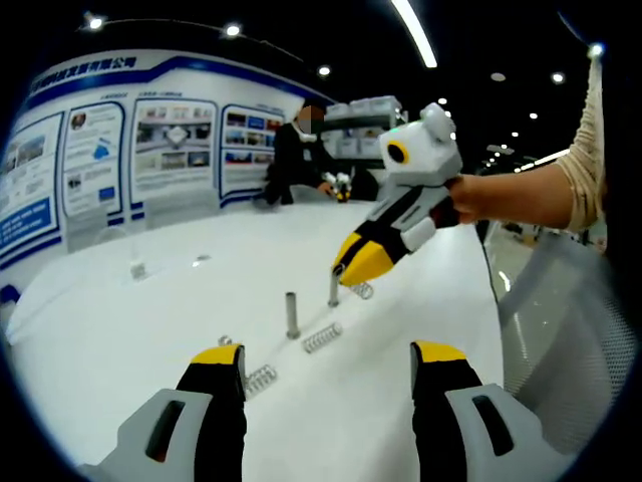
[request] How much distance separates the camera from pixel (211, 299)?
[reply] 29.7 cm
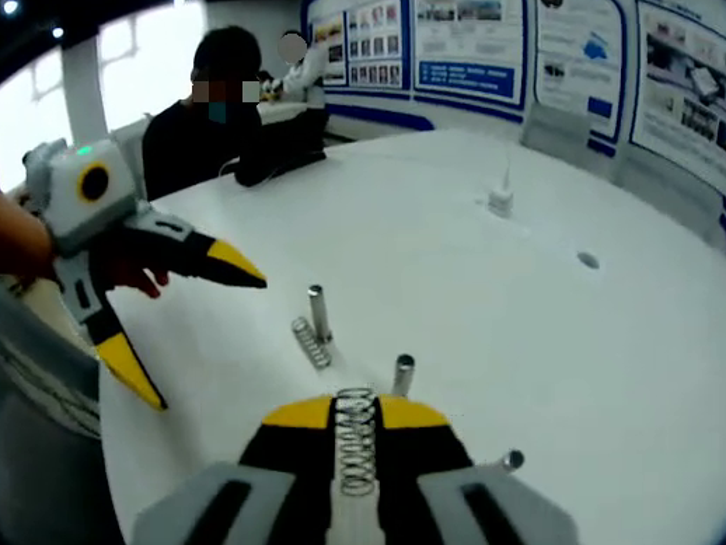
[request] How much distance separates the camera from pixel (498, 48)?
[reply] 158.9 cm
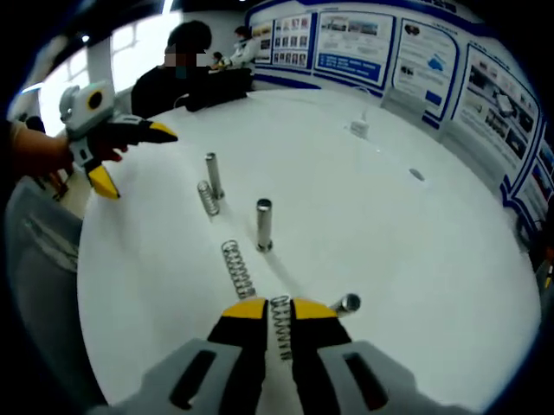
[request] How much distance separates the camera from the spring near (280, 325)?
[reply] 12.5 cm
